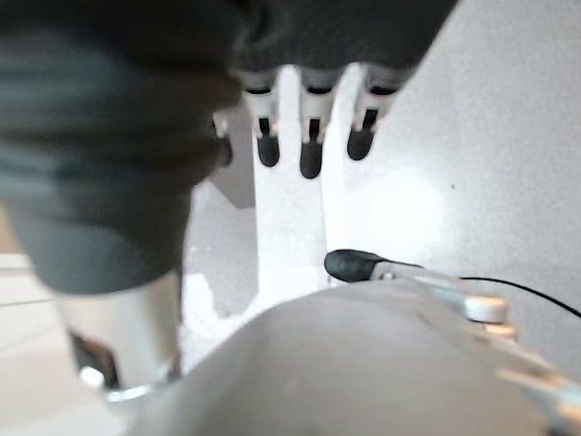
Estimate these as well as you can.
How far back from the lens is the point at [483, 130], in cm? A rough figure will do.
63 centimeters.
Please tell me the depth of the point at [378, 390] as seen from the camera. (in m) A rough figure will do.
I'd say 0.10 meters.
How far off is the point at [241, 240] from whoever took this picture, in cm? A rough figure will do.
It's roughly 70 centimeters from the lens.
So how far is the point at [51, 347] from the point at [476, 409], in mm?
roughly 593 millimeters
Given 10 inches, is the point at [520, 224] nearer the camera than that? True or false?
false
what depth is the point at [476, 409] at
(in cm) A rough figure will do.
The camera is 9 centimeters from the point at [476, 409].
